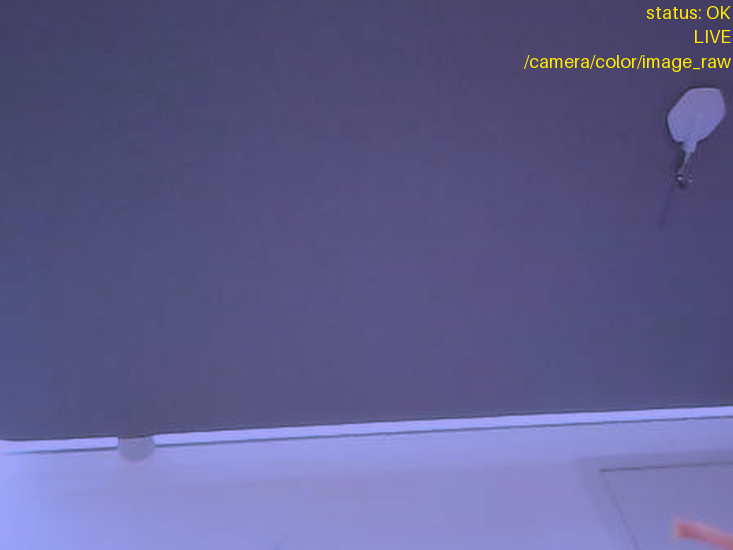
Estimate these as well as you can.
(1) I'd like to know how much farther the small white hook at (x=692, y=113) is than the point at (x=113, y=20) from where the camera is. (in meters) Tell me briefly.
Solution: Estimated 0.068 m.
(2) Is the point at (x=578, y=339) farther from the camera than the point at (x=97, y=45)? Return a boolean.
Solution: True
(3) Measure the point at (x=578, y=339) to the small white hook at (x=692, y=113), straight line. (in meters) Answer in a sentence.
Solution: I'd say 0.160 m.
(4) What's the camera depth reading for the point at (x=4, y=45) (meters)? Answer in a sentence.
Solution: Its depth is about 0.323 m.
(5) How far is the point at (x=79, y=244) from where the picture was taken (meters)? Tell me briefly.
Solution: Estimated at 0.386 m.
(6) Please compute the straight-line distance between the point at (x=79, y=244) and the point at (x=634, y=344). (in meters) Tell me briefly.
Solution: approx 0.349 m
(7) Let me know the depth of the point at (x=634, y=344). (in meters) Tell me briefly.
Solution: Approximately 0.493 m.
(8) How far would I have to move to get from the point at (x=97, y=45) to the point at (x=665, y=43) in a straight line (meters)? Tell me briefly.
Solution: approx 0.264 m
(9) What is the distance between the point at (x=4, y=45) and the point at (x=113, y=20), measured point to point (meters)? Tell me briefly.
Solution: Close to 0.047 m.
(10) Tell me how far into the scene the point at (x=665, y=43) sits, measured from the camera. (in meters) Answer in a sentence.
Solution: It's 0.365 m away.
